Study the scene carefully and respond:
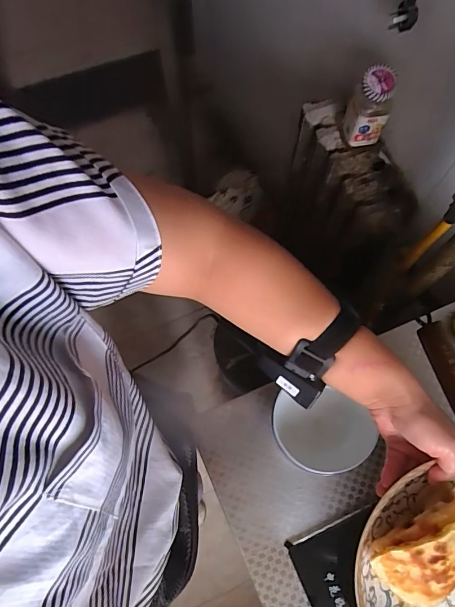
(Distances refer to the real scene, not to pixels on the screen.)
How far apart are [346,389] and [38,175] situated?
0.274 meters

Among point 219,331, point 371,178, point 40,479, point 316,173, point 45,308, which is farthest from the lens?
point 219,331

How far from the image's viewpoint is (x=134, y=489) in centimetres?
37.3

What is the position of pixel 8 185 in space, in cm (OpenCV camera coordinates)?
(-10.0, -5.2, 20.6)

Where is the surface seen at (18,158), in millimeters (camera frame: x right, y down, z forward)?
(-100, -67, 217)

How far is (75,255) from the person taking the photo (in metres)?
0.245

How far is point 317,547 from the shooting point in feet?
2.102

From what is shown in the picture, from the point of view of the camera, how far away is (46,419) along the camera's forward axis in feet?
0.724

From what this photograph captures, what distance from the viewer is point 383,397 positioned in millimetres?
326

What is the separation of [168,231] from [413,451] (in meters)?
0.292

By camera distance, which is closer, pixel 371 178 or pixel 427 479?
pixel 427 479

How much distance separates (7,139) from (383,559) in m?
0.375

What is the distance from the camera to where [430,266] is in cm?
55.9

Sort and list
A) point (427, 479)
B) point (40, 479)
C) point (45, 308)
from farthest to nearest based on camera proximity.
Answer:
point (427, 479) → point (45, 308) → point (40, 479)

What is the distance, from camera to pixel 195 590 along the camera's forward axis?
1127 mm

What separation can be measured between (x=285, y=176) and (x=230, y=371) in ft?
1.689

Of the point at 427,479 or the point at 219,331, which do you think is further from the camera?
the point at 219,331

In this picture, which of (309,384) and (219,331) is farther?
(219,331)

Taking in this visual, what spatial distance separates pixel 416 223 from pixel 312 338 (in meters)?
0.515

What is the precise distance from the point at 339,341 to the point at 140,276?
0.168 meters

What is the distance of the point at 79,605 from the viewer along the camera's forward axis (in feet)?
0.897

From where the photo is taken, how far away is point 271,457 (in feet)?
1.742

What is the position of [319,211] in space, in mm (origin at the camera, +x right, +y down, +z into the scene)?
(212, -198, 903)
